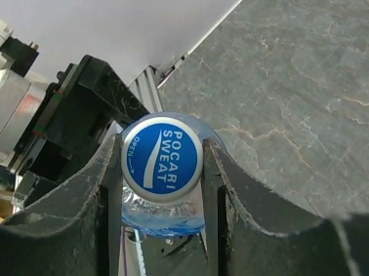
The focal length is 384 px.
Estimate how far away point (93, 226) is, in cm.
8.5
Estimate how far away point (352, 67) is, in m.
0.47
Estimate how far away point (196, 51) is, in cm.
73.9
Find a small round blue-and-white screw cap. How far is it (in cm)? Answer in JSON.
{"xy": [162, 155], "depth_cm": 13.2}
